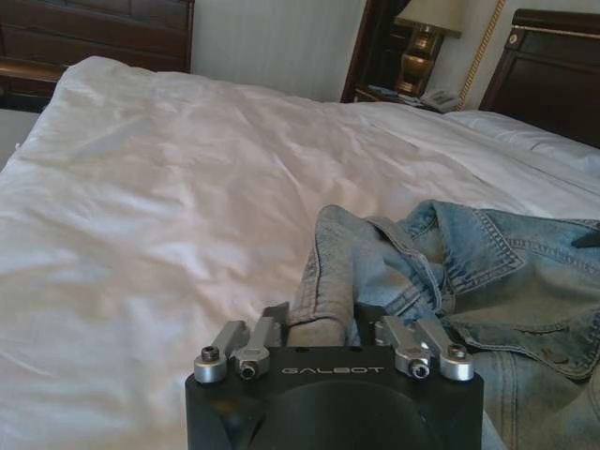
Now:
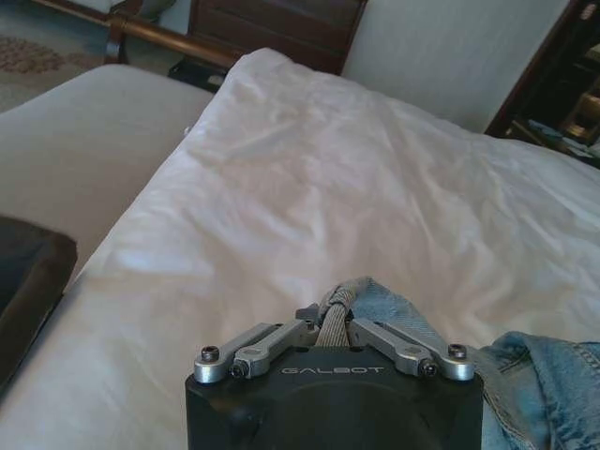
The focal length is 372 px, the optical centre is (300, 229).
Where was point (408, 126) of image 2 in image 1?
[260, 103]
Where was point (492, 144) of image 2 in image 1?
[342, 108]
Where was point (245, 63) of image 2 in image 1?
[73, 72]
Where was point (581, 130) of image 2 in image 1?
[410, 86]
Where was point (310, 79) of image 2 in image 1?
[151, 77]
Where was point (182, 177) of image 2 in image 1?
[18, 182]
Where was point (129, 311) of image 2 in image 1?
out of view
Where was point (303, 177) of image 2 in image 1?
[162, 160]
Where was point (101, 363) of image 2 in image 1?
out of view
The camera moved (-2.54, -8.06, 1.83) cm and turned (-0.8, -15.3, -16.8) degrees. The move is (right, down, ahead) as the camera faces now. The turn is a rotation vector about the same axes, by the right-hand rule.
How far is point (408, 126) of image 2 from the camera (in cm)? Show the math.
Match in image 1: (260, 103)
Lens distortion: small
With the camera's turn undone = (260, 103) rotated by (0.8, 15.3, 16.8) degrees = (399, 103)
Shift in y = 103 − 126 = -23 px
Pixels from centre = 103 − 229 = -126 px
Depth = (focal length × move down − pixels from centre × move ahead) ÷ shift = (372 × (-8.06) − (-126) × 1.83) ÷ (-23) = (-2998.32 − (-230.58)) ÷ (-23) = -2767.74 ÷ (-23) = 120.3 cm
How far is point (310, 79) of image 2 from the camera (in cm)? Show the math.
Match in image 1: (151, 77)
Lens distortion: small
With the camera's turn undone = (151, 77) rotated by (0.8, 15.3, 16.8) degrees = (303, 58)
Shift in y = 58 − 79 = -21 px
Pixels from centre = 58 − 229 = -171 px
Depth = (focal length × move down − pixels from centre × move ahead) ÷ shift = (372 × (-8.06) − (-171) × 1.83) ÷ (-21) = (-2998.32 − (-312.93)) ÷ (-21) = -2685.39 ÷ (-21) = 127.9 cm
